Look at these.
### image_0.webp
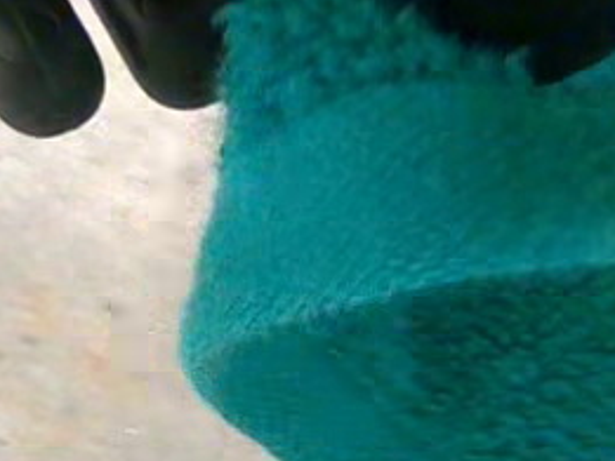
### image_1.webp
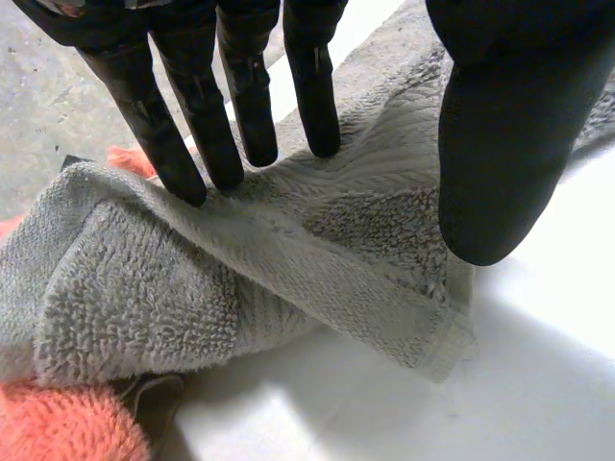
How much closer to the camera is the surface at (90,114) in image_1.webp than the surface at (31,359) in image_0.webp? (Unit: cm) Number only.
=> 11.2
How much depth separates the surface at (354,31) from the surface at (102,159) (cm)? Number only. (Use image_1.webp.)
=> 9.6
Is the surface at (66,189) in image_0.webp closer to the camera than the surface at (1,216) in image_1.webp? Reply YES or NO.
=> NO
